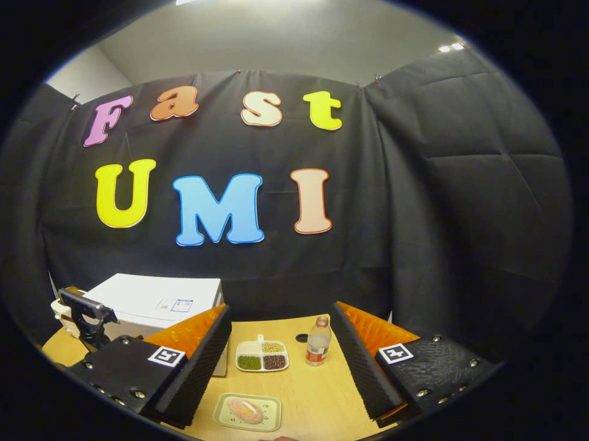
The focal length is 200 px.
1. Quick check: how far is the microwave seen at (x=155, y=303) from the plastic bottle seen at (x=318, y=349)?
425 millimeters.
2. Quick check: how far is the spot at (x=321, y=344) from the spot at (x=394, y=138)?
854 millimeters.
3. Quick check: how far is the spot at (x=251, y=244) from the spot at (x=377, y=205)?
542 millimeters.
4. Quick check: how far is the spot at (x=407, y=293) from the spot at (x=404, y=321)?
134 millimeters.
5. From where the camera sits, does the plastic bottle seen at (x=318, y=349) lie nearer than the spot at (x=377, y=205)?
Yes.
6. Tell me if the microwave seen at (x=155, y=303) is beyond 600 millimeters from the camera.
No.
